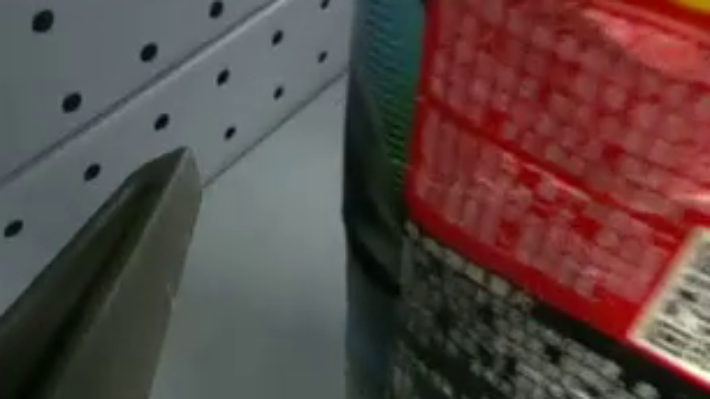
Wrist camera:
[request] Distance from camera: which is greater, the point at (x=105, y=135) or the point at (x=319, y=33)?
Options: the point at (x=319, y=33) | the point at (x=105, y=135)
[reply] the point at (x=319, y=33)
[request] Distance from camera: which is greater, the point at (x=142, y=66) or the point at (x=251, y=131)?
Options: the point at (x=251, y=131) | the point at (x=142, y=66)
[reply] the point at (x=251, y=131)
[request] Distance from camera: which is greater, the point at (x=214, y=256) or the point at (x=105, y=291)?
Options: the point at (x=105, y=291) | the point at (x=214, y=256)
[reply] the point at (x=214, y=256)
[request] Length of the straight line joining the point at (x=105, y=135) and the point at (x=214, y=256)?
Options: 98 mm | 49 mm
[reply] 49 mm
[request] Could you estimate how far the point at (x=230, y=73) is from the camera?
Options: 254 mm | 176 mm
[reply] 254 mm
